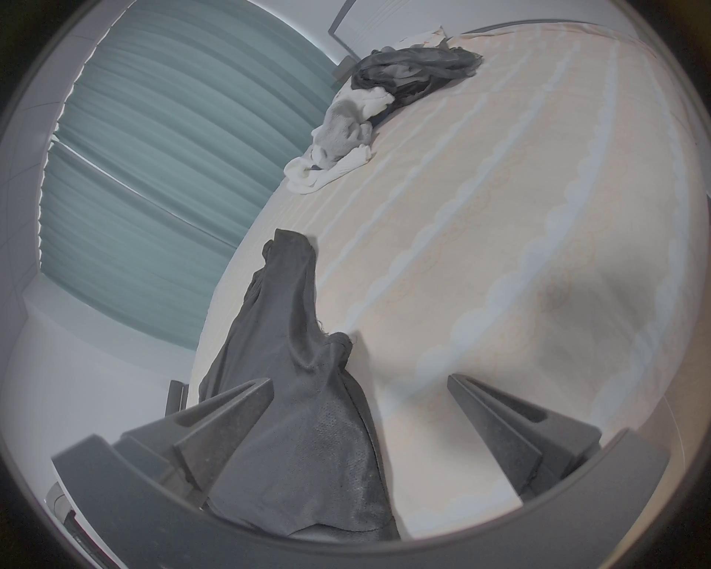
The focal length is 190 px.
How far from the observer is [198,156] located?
1009 mm

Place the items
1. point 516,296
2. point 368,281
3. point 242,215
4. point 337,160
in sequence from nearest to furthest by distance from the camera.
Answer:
point 516,296 → point 368,281 → point 337,160 → point 242,215

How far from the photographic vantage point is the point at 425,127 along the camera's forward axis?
214 mm

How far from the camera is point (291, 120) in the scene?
1.140 meters

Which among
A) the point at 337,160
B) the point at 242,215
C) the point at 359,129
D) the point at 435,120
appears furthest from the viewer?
the point at 242,215

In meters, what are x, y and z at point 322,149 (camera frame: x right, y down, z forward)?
(-0.066, -0.274, 0.338)

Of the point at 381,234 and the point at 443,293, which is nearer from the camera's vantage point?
the point at 443,293

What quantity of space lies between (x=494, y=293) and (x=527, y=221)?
0.174ft

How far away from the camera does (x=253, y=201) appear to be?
1.399 metres

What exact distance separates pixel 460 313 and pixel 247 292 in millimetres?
426

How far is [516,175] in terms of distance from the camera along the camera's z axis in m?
0.104

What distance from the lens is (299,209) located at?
0.433m

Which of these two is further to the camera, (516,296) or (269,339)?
(269,339)

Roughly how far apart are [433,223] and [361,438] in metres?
0.166

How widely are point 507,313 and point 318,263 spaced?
8.45 inches

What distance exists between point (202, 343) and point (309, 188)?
99.5 centimetres

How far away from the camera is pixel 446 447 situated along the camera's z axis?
0.251 ft

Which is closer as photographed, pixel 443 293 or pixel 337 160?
pixel 443 293

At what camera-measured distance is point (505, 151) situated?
116mm

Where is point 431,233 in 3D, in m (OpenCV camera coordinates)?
(0.060, -0.041, 0.143)

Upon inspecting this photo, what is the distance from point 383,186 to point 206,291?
2.179 m

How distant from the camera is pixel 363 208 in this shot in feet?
0.754

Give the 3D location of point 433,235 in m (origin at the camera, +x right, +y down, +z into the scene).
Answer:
(0.061, -0.038, 0.141)
